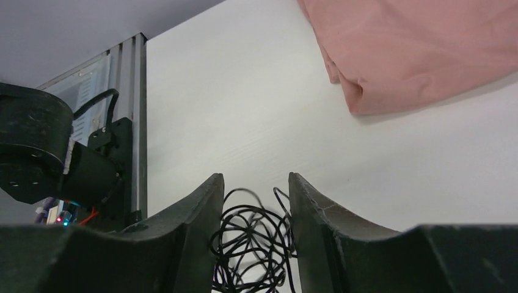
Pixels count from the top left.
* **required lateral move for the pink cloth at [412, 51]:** Right
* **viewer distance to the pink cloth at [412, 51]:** 9.7 inches
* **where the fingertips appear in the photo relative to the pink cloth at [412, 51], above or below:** Below
